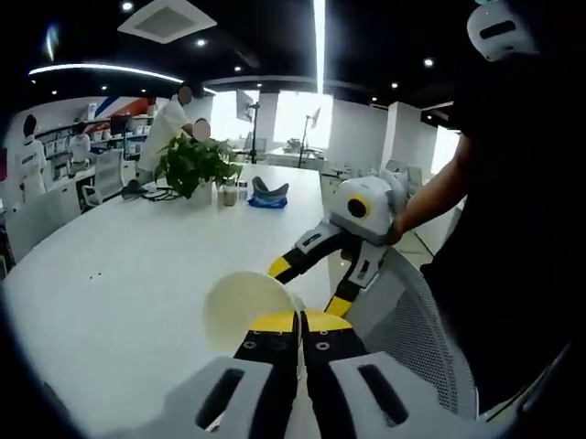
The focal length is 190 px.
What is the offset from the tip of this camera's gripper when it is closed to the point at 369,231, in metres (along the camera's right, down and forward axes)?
(0.086, -0.036, 0.089)

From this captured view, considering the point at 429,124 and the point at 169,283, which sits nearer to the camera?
the point at 169,283

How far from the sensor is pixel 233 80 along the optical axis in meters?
4.208

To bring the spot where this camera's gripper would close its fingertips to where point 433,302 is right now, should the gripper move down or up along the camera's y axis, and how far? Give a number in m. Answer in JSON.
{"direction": "down", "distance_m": 0.067}

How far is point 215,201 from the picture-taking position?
34.55 inches

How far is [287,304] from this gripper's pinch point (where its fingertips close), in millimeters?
10

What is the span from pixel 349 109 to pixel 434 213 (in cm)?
574.1

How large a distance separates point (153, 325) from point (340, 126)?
19.087ft

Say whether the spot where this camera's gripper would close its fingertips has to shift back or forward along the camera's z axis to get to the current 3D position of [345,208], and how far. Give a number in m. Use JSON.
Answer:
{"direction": "forward", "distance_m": 0.096}

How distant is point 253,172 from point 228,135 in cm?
431.6

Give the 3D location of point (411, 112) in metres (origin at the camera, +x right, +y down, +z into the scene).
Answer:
(3.041, -2.864, 3.898)

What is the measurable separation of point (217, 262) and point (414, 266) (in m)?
0.454

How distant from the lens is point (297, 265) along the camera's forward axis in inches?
8.90

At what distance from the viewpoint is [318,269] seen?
507mm

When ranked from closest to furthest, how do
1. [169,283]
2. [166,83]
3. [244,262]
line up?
[169,283] → [244,262] → [166,83]

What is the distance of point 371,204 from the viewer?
193 millimetres

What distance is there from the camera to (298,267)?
22.8 centimetres

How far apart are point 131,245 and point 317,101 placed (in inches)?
228.32

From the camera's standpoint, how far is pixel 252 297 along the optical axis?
130 millimetres

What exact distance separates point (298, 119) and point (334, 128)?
1.097m

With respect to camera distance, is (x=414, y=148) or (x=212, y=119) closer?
(x=414, y=148)

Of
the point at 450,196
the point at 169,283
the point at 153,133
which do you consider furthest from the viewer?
the point at 153,133

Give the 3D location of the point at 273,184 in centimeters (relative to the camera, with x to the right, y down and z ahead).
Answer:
(-15.9, -23.8, 127.8)

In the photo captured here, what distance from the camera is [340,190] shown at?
0.219 meters

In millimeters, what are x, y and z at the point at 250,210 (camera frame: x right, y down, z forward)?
(-203, -39, 826)

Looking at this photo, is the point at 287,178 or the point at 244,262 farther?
the point at 287,178

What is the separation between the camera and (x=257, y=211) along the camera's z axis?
81.8cm
